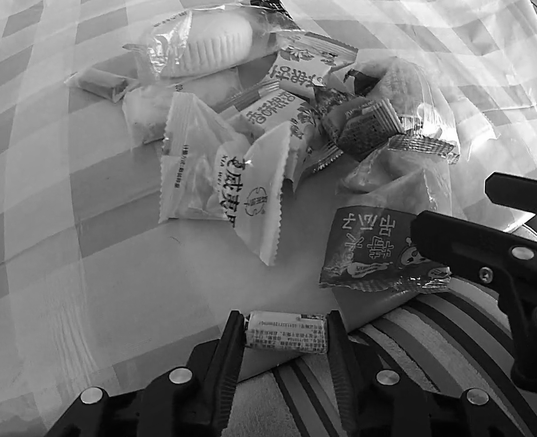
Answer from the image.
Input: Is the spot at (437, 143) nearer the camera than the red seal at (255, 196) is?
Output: Nope.
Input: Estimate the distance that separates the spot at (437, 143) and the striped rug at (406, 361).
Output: 117 millimetres.
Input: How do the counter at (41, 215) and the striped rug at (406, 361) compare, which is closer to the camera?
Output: The striped rug.
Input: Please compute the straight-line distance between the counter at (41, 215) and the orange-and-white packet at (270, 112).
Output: 143 millimetres.
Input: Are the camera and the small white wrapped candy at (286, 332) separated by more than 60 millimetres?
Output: Yep.
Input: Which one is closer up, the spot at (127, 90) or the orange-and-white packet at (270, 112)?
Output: The orange-and-white packet at (270, 112).
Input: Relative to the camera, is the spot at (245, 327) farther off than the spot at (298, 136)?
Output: Nope.
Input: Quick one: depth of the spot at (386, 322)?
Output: 139 millimetres.
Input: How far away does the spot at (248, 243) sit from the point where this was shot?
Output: 136 millimetres.
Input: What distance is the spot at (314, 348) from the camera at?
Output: 104 millimetres.
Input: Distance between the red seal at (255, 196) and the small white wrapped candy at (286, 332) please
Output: 55 millimetres.
